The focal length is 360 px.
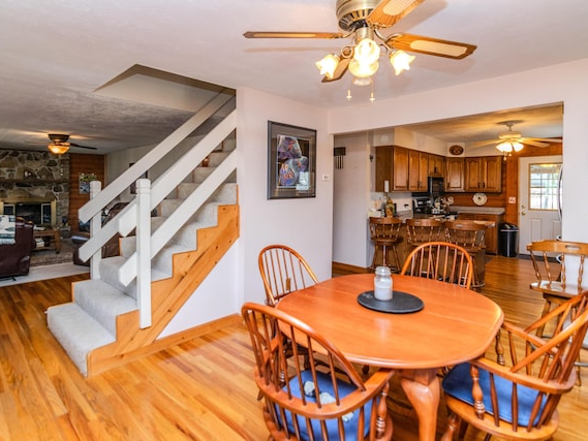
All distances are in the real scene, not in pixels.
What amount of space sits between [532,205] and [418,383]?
23.2ft

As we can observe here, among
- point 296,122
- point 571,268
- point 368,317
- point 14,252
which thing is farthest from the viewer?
point 14,252

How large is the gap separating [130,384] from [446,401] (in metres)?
1.99

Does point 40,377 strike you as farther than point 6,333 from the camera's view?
No

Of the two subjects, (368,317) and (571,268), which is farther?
(571,268)

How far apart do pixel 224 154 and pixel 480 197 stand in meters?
5.89

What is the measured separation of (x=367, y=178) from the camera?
5.76m

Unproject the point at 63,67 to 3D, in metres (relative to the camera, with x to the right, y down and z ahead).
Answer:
(-1.87, -1.24, 2.85)

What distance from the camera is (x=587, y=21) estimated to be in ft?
7.09

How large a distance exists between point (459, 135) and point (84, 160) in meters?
8.92

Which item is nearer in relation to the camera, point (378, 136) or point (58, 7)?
point (58, 7)

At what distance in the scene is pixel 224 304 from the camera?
3.44 metres

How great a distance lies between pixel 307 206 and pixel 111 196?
7.10ft

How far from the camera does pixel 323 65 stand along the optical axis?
176 cm

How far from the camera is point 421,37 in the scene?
1.60m

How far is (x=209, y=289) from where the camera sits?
10.8 feet

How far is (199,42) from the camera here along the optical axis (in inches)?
95.5

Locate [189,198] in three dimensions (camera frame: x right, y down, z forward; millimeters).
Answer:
(-926, -192, 3129)

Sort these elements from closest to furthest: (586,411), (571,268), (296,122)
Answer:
(586,411)
(571,268)
(296,122)

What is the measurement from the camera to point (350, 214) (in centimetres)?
590

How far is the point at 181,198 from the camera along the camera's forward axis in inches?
157

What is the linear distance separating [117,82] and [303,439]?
373 cm

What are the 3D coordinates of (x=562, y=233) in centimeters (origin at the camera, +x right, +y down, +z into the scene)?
(222, 11, 299)
